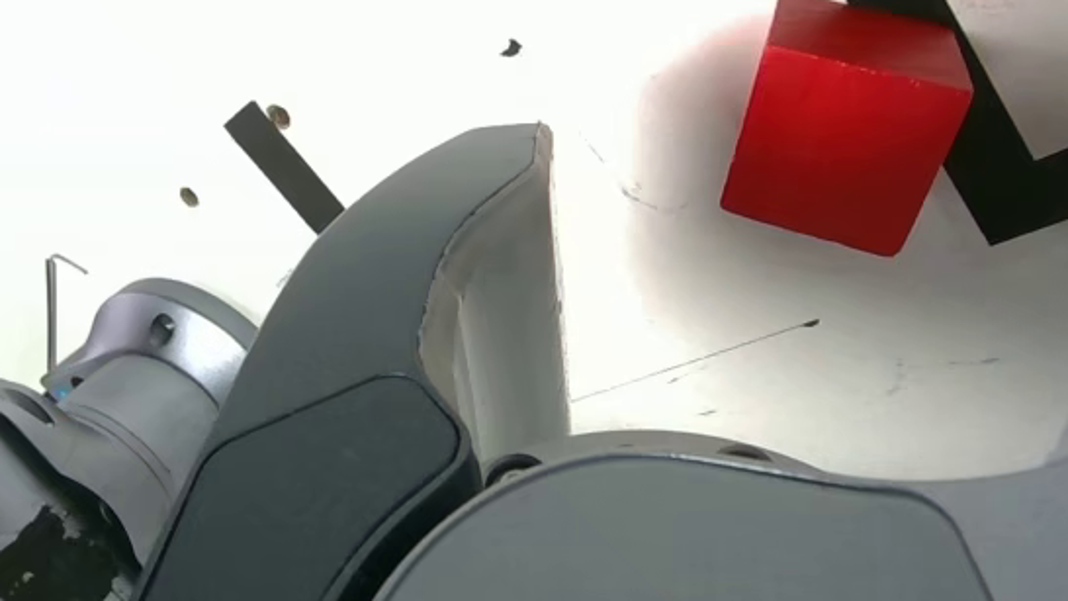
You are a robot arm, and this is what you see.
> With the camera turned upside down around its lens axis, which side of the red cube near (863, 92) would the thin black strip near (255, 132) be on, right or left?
right
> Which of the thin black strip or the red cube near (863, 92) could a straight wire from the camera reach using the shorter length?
the red cube
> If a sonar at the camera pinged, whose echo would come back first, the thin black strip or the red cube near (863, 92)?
the red cube
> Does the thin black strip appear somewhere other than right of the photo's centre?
yes
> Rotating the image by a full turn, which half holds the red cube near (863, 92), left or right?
right
